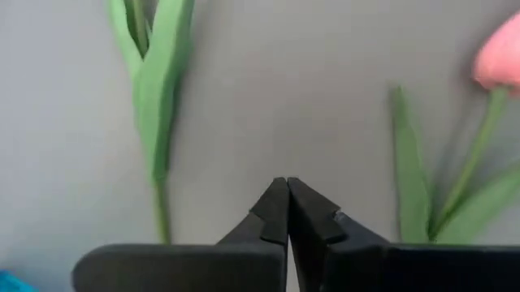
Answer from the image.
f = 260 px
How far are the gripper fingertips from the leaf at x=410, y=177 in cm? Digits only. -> 7.0
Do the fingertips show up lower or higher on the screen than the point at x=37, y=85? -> lower
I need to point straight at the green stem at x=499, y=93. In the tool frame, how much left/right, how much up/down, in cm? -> 10.1 right; 3.8 up
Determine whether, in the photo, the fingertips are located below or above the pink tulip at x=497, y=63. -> below
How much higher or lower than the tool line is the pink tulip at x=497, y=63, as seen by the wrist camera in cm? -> 5.2 up
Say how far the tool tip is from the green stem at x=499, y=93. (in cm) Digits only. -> 11.2
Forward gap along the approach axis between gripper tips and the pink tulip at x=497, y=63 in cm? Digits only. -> 2.1
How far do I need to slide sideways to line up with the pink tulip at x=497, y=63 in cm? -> 9.1 right
